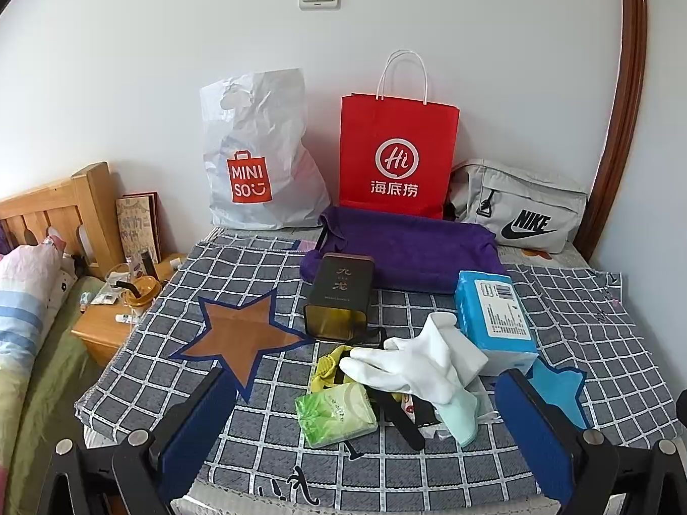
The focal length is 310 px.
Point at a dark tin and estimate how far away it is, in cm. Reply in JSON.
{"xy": [341, 296], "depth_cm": 38.8}
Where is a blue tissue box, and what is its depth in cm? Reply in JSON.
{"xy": [498, 321], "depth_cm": 37.8}
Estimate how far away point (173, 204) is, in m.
0.75
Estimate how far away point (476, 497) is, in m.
0.24
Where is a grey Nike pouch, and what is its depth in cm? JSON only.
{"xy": [518, 207], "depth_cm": 60.4}
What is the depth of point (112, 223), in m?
0.70
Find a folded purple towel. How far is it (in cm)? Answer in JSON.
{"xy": [412, 250], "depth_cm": 59.4}
